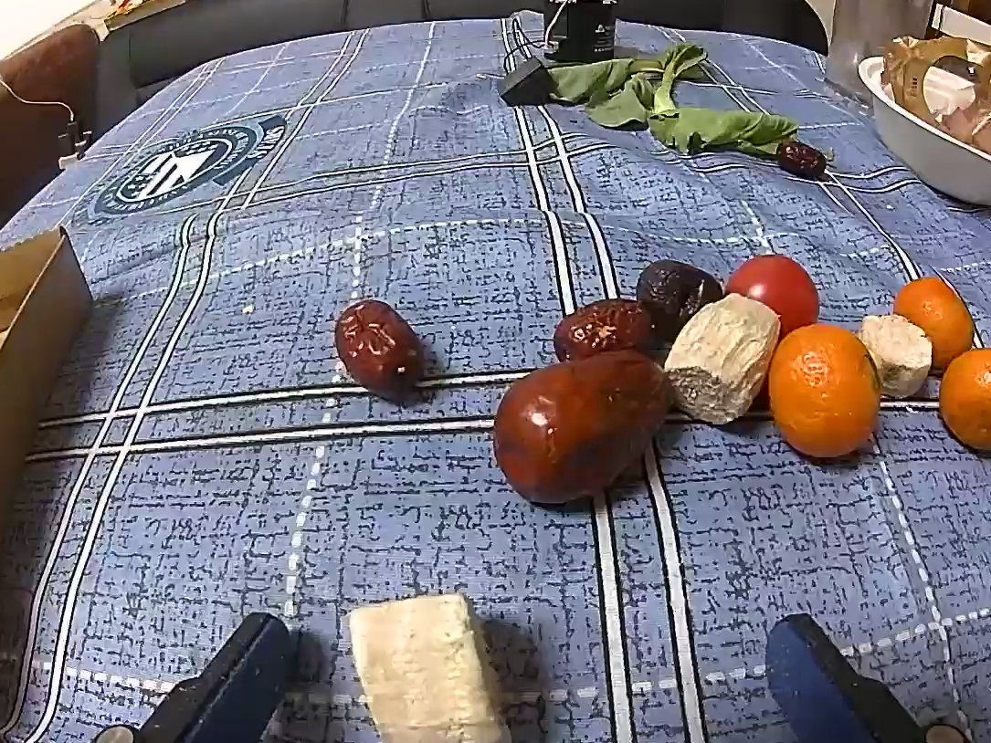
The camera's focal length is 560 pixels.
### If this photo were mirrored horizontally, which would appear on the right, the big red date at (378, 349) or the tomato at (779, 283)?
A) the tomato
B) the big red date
B) the big red date

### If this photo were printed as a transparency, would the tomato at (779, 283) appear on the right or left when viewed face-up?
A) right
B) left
A) right

